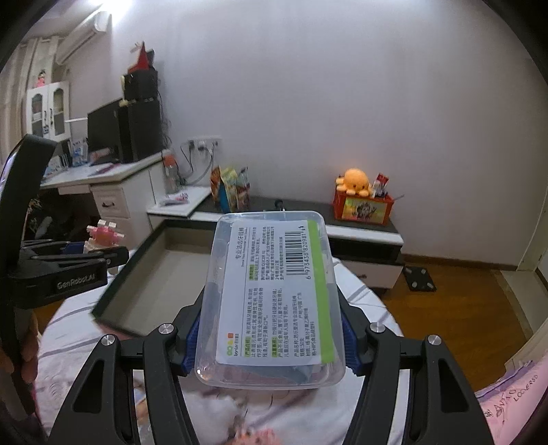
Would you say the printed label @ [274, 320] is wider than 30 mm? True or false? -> true
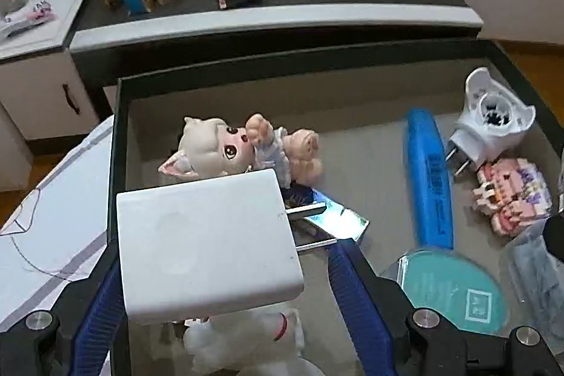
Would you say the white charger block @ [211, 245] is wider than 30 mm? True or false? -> true
